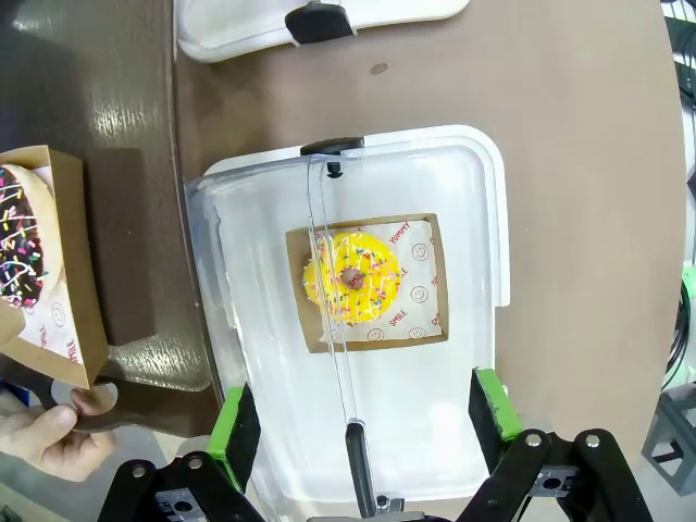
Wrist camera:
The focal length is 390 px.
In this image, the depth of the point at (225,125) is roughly 388 mm.
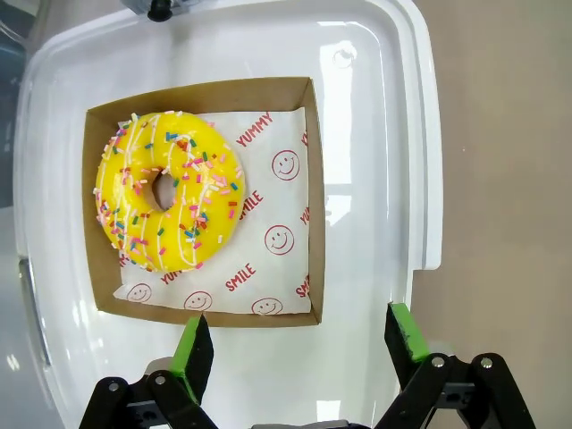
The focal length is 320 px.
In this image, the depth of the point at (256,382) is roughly 204 mm.
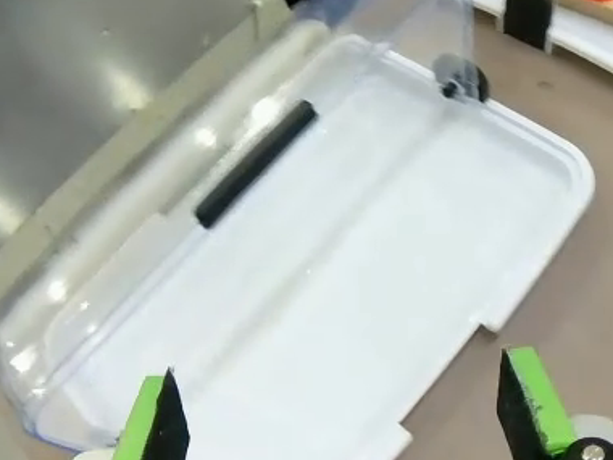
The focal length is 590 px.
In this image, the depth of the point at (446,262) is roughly 475 mm.
